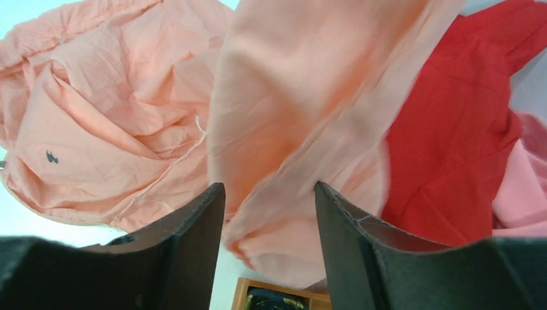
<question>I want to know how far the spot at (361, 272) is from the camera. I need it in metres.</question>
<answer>approx. 0.074 metres</answer>
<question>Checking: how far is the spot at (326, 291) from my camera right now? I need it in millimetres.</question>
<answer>approx. 365 millimetres</answer>
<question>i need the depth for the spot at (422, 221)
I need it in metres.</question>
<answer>approx. 0.292 metres</answer>
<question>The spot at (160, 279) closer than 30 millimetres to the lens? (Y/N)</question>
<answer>N</answer>
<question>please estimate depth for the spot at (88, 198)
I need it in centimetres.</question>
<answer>approx. 33.5 centimetres</answer>
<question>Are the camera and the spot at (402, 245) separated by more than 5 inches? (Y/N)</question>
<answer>N</answer>
